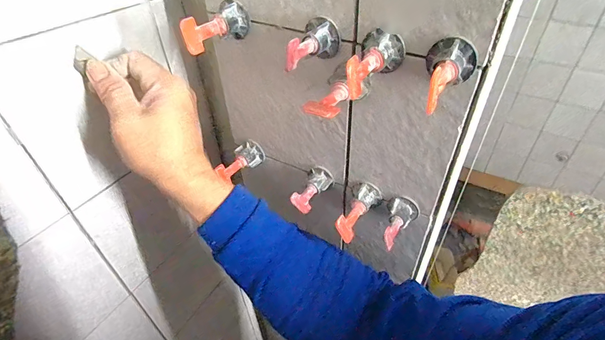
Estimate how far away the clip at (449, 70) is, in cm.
21.0
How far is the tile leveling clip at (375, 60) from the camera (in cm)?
22.5
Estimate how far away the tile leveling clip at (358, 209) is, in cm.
32.0
